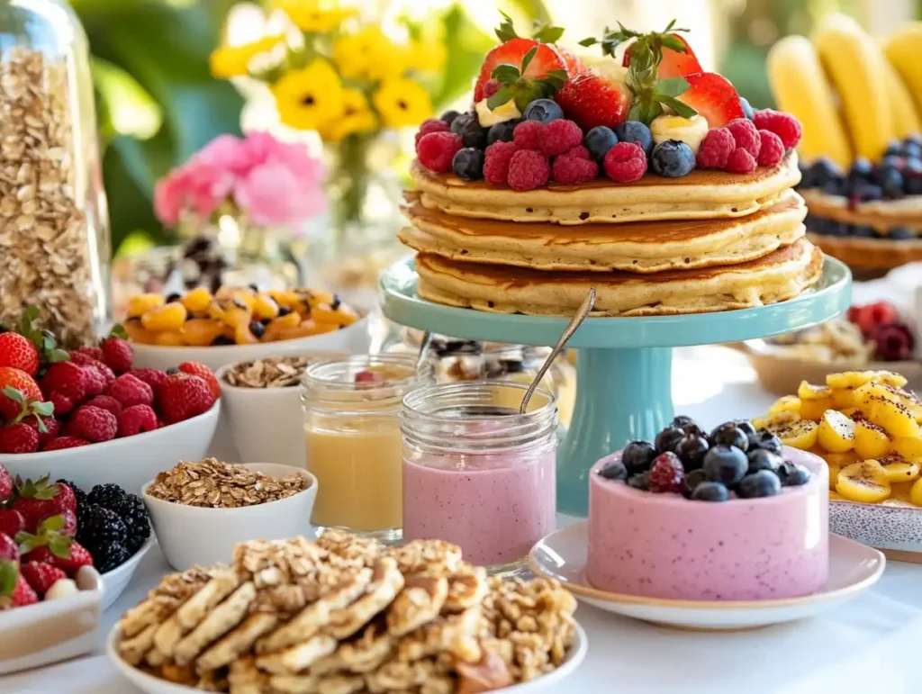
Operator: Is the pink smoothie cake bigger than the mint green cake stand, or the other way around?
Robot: the mint green cake stand
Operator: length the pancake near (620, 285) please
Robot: approx. 0.194 metres
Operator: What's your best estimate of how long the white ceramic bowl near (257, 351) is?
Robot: approx. 0.130 metres
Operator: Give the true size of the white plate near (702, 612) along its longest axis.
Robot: approx. 0.143 metres
